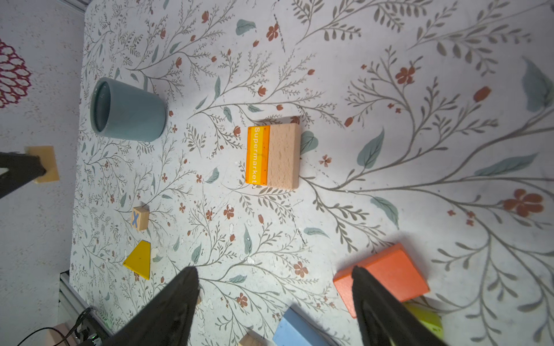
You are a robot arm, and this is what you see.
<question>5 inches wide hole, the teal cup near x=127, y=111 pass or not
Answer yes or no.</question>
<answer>yes</answer>
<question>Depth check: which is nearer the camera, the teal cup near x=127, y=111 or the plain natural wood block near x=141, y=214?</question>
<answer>the teal cup</answer>
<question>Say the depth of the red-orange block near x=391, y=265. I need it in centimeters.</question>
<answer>14.0 centimeters</answer>
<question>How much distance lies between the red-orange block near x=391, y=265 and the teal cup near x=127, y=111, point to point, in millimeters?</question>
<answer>341 millimeters</answer>
